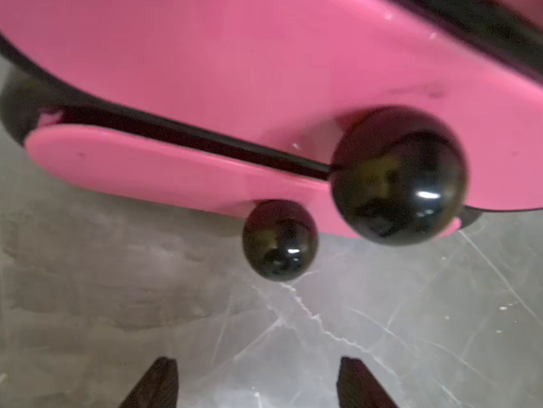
the knob seen at [281, 232] - width (centimeters): 3
the knob seen at [281, 232] z distance from camera (centimeters): 12
